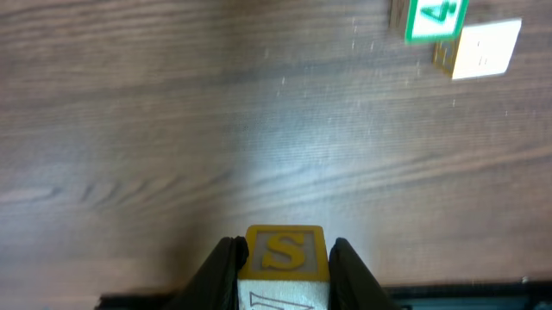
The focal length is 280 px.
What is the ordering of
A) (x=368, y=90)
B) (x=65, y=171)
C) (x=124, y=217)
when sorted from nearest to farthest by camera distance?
(x=368, y=90) < (x=65, y=171) < (x=124, y=217)

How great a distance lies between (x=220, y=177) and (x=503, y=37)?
0.740 feet

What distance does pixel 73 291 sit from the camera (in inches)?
15.46

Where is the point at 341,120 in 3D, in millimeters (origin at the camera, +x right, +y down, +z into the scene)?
(50, -28, 221)

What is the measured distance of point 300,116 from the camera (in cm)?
22.1

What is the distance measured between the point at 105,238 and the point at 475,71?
38.1 cm

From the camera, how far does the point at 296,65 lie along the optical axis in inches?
7.80

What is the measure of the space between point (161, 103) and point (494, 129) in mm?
264

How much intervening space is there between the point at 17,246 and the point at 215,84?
13.37 inches

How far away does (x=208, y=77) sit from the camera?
0.206 metres

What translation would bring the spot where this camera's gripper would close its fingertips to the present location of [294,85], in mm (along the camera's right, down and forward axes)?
(14, -85, 111)

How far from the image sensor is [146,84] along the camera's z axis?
211 millimetres

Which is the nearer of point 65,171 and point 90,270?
point 65,171

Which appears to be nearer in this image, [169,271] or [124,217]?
[124,217]

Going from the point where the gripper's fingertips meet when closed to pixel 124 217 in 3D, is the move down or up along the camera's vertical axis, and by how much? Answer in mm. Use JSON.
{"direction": "down", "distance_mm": 33}

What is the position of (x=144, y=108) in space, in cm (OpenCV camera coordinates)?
(-10.6, -3.7, 22.3)

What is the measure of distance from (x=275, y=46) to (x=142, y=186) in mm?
185

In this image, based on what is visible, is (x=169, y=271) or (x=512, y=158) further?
(x=169, y=271)

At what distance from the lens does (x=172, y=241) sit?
318mm

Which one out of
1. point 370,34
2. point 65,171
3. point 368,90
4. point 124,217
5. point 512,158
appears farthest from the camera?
point 124,217

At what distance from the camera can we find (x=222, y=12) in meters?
0.180

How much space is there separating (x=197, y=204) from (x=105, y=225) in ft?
0.380

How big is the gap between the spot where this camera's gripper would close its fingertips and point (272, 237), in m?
0.009

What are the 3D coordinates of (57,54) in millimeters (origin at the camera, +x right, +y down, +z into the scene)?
(-159, -73, 201)

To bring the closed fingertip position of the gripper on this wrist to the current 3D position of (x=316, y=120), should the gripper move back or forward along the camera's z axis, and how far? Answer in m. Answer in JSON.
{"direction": "forward", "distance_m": 0.128}

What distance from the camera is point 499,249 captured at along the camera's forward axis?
0.302 meters

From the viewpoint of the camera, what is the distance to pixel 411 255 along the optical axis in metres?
0.314
